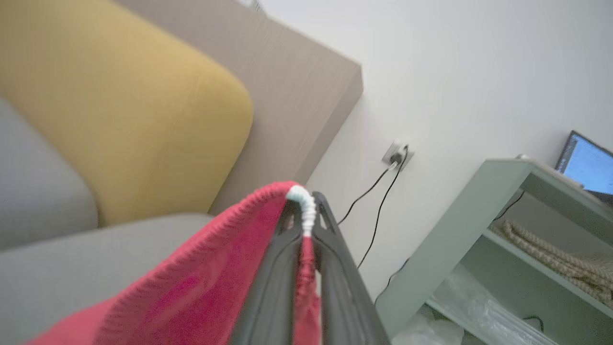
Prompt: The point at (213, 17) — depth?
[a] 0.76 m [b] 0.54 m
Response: [a]

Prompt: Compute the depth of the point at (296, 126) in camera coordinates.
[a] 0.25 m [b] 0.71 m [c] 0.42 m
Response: [b]

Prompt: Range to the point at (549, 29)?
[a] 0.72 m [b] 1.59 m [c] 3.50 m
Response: [a]

